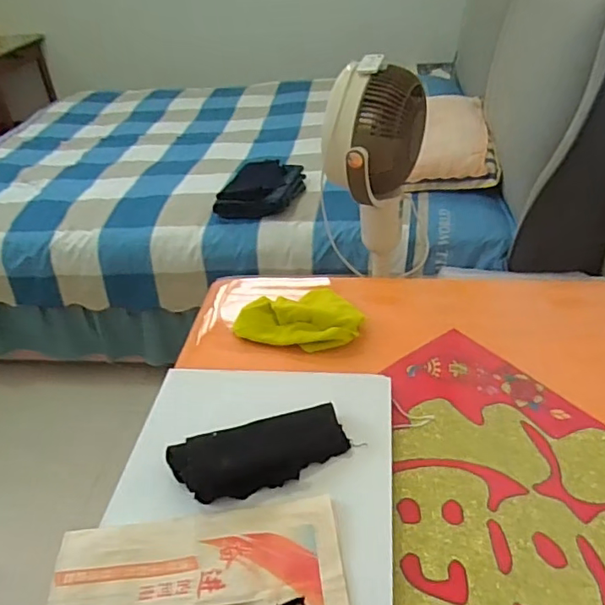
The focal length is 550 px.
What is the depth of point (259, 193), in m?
1.623
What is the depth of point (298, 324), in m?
0.795
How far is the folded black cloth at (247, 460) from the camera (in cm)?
60.3
